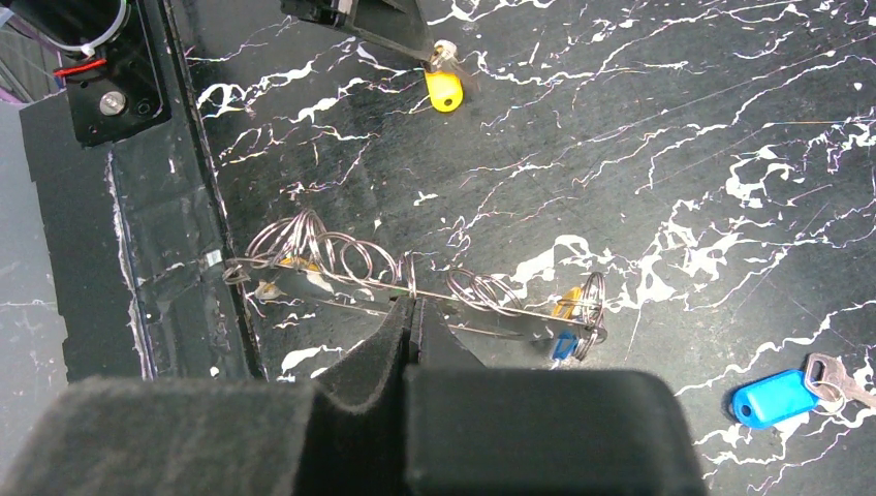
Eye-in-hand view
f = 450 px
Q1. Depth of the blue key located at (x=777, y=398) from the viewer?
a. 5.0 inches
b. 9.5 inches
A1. b

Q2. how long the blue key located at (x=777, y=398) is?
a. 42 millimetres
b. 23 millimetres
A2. a

